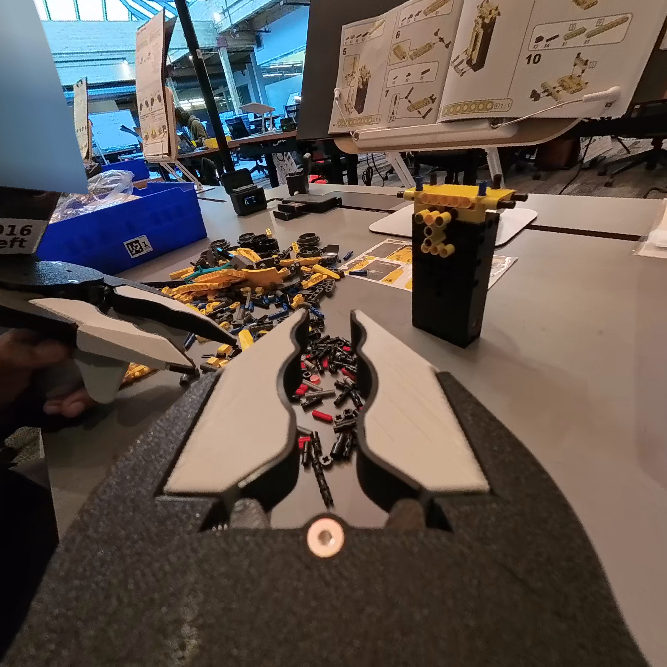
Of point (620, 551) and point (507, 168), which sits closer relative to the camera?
point (620, 551)

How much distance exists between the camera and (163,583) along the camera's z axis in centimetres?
4.6

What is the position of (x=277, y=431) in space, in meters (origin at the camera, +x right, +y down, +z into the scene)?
(-0.014, 0.024, 0.075)

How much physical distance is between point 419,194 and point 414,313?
0.104 meters

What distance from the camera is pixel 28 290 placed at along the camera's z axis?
0.194 meters

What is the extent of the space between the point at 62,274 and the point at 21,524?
16.6 centimetres

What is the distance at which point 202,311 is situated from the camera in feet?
1.210

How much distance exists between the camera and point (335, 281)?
15.83 inches

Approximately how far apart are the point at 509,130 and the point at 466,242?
0.206 m

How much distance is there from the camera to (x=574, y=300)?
0.959ft

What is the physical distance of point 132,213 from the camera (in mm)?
536

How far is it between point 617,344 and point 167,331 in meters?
0.354

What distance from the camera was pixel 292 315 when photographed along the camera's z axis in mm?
125

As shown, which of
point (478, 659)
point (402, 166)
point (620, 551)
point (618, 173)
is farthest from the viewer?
point (618, 173)

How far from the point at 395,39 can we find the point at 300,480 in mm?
507

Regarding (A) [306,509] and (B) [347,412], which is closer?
(A) [306,509]

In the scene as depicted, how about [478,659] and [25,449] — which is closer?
[478,659]

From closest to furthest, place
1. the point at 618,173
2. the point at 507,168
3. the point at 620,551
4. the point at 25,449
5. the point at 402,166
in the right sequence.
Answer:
the point at 620,551
the point at 402,166
the point at 25,449
the point at 618,173
the point at 507,168

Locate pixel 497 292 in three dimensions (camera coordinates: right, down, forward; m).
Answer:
(0.171, -0.042, 0.323)

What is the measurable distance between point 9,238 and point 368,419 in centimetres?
27.8

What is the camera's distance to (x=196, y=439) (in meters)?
0.073

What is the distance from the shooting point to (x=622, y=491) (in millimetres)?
156

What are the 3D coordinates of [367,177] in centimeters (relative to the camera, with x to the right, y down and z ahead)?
(22.7, -104.6, 211.2)
